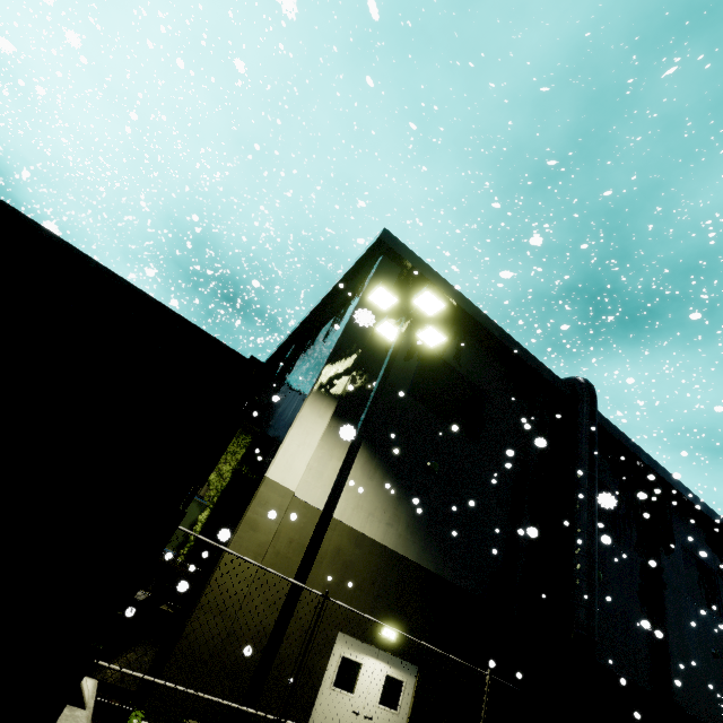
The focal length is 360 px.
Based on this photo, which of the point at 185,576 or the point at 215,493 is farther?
the point at 215,493

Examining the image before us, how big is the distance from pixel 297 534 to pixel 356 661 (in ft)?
12.4

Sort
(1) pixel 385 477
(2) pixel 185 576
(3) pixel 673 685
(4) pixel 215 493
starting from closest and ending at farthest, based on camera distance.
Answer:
1. (2) pixel 185 576
2. (4) pixel 215 493
3. (1) pixel 385 477
4. (3) pixel 673 685

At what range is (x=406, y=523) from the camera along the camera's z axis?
1207 centimetres

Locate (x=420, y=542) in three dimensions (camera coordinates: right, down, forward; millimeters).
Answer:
(1988, 6078, 12117)

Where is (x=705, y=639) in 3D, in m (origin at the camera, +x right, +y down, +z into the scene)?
(17.92, 14.50, 18.83)

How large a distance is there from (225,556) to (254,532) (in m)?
0.82

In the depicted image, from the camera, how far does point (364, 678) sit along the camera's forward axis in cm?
991

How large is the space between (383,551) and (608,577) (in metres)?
12.4

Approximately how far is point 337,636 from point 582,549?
9.65 m

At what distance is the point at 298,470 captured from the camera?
33.8 ft

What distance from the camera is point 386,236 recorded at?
14.9 metres

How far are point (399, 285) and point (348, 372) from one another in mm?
5466

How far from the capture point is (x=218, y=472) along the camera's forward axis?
11195 millimetres

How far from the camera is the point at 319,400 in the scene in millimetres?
11367

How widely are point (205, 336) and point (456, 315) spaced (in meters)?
14.9

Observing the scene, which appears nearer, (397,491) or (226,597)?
(226,597)

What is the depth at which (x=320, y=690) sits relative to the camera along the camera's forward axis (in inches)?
366

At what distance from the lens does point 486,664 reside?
11.9 m

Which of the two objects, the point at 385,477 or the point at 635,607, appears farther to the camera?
the point at 635,607

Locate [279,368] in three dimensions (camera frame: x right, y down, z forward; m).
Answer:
(-5.03, 0.45, 22.20)

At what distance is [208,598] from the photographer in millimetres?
8250

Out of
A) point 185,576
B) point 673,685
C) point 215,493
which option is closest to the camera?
point 185,576
